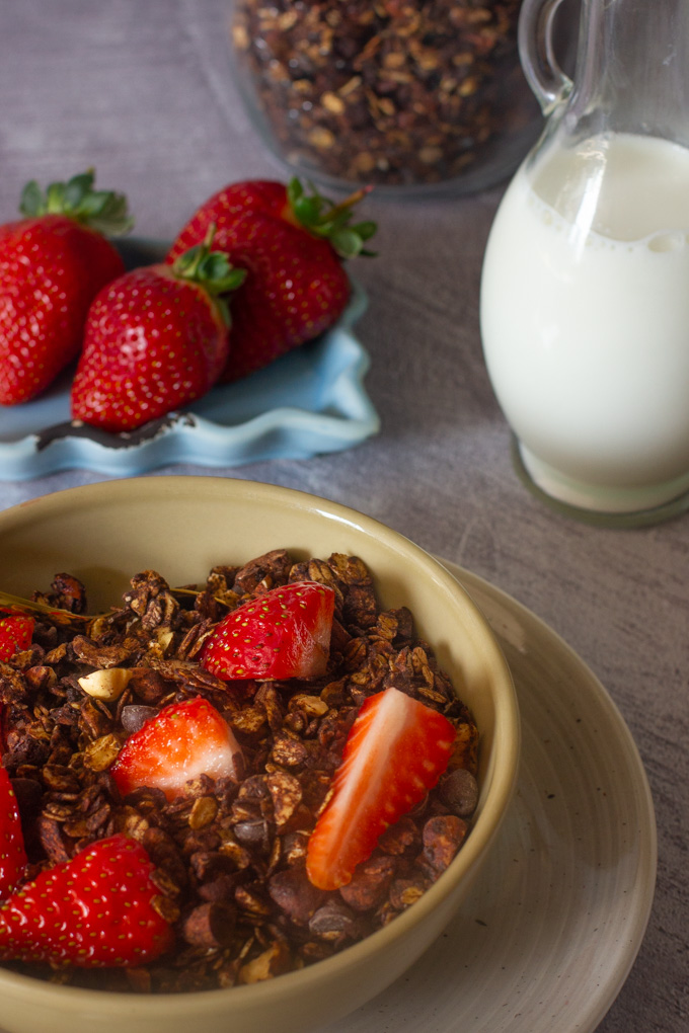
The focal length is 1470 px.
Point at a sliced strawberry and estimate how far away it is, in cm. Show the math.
Location: (377, 782)
Opposite edges: (315, 885), (423, 704)
Size in pixels = √((423 - 315)² + (885 - 704)²) = 211 px
Physical size ≈ 3.3 cm
Distance from the camera = focal length × physical size / size in pixels = 1470 × 3.3 / 211 = 23.0 cm
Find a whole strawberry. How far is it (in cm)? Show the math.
Location: (279, 264)
Opposite edges: (271, 362), (292, 179)
Size in pixels = √((292 - 271)² + (362 - 179)²) = 184 px
Physical size ≈ 4.1 cm
Distance from the camera = focal length × physical size / size in pixels = 1470 × 4.1 / 184 = 32.8 cm
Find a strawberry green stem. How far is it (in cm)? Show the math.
Location: (78, 204)
Opposite edges: (21, 192), (134, 220)
Size in pixels = √((134 - 21)² + (220 - 192)²) = 116 px
Physical size ≈ 2.7 cm
Distance from the camera = focal length × physical size / size in pixels = 1470 × 2.7 / 116 = 34.2 cm
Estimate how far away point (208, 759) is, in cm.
23.2
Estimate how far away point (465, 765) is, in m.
0.233
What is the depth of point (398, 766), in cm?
22.8
